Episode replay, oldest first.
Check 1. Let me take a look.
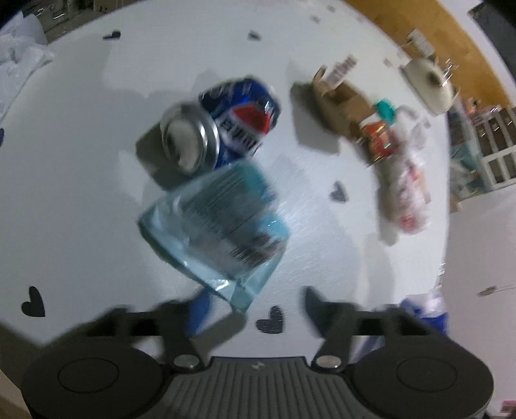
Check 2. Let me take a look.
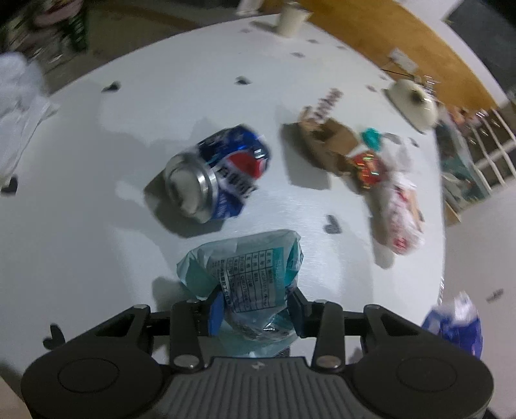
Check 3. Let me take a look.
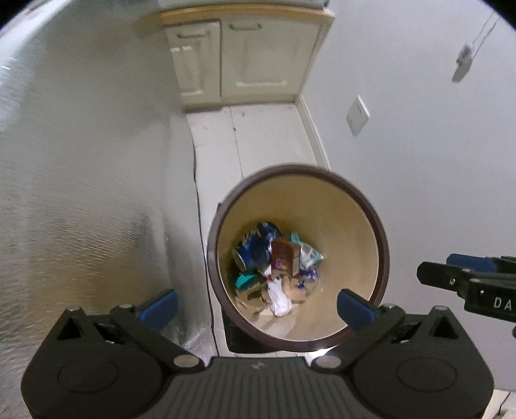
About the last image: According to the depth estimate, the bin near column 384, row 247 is 12.1 inches from the camera.
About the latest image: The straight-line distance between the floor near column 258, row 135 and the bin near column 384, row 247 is 30.3 inches.
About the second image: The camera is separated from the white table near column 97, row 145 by 8.8 inches.
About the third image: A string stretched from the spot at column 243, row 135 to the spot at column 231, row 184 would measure 9.2 inches.
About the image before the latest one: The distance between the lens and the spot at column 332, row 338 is 2.9 inches.
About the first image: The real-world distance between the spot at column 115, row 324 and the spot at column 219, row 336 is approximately 4.9 inches.
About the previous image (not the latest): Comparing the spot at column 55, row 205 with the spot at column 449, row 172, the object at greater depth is the spot at column 449, row 172.
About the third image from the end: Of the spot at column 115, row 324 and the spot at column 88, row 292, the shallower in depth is the spot at column 115, row 324.
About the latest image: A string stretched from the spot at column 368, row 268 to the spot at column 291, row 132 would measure 31.0 inches.
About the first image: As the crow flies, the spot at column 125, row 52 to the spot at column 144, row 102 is 4.1 inches.
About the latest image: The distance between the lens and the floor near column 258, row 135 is 36.4 inches.
